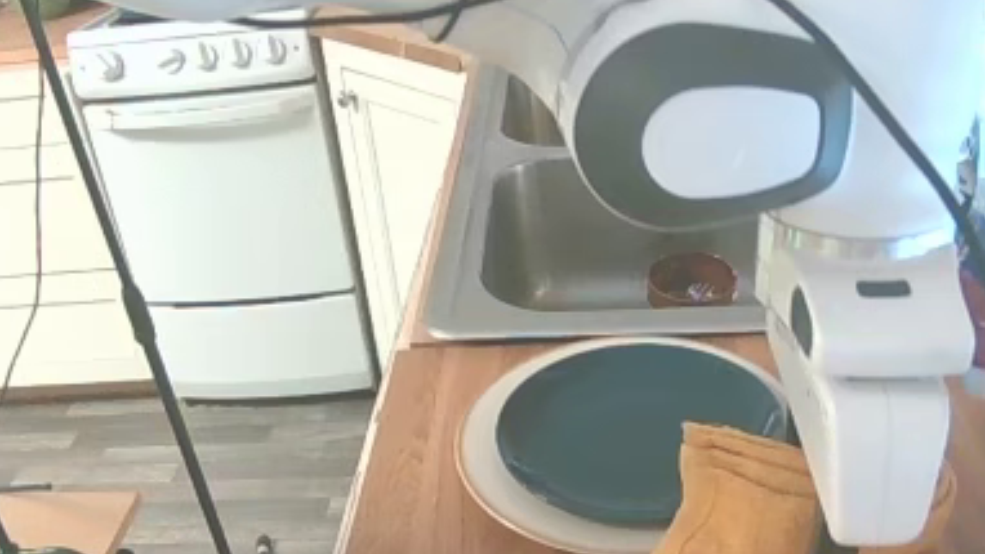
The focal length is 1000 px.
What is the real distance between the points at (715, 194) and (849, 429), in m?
0.112
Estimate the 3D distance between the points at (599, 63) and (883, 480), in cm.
20.7
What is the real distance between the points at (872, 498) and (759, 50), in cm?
19.0
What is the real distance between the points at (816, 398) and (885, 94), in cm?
14.6
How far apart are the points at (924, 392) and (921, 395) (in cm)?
0.2
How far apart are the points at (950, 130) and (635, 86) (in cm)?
13.3
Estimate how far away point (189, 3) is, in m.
0.376
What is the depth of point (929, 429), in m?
0.405
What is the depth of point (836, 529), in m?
0.431
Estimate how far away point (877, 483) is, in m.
0.413
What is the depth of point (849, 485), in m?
0.416
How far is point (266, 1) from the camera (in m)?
0.404
